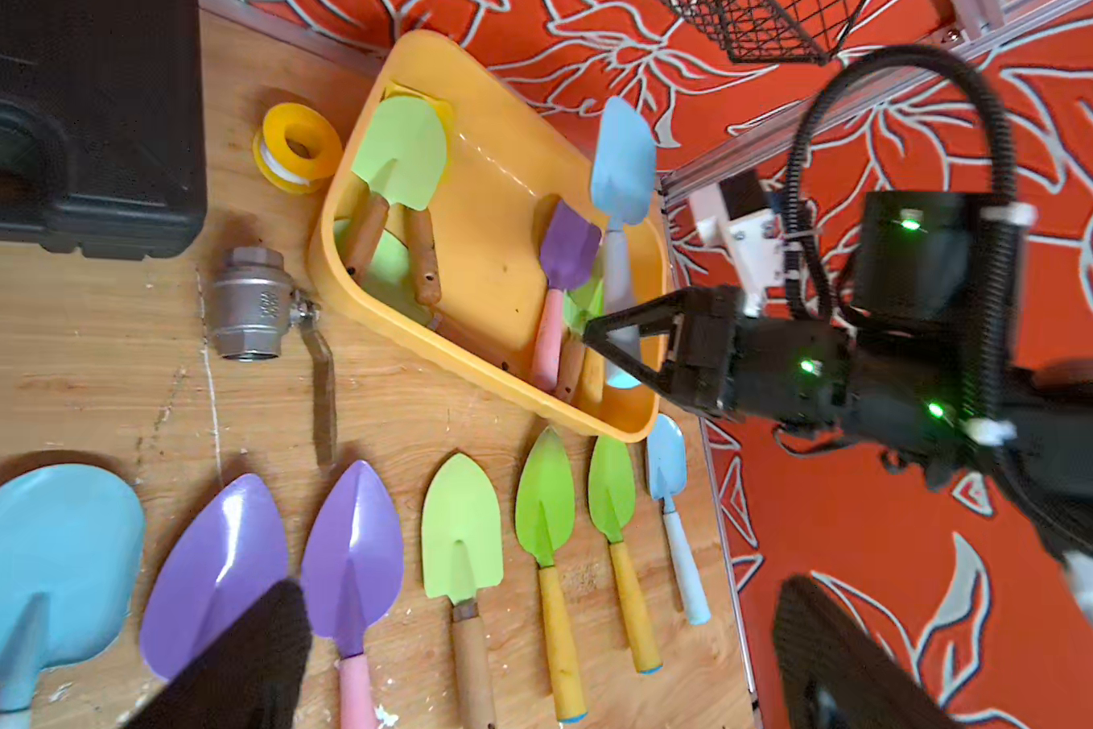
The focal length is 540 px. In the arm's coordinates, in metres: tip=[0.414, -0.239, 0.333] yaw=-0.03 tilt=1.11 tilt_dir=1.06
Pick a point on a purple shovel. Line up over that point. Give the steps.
Purple shovel: at (224, 564)
Where the gripper would land: (161, 584)
Error right in the image ≈ 0.030 m
Error up in the image ≈ 0.010 m
Image right, in the arm's axes = (cos(yaw), sin(yaw)) = (cos(-0.03), sin(-0.03)) = (1.000, -0.030)
Image up, in the arm's axes = (-sin(yaw), cos(yaw)) = (0.030, 1.000)
Move = error right × image right + error up × image up = 0.030 × (1.000, -0.030) + 0.010 × (0.030, 1.000) = (0.030, 0.009) m
Target = tip + move = (0.414, -0.239) + (0.030, 0.009) = (0.444, -0.230) m
Distance to move = √(0.030² + 0.009²) = 0.031 m
Already lined up (within 0.02 m)? 0.031 ≥ 0.02, so no
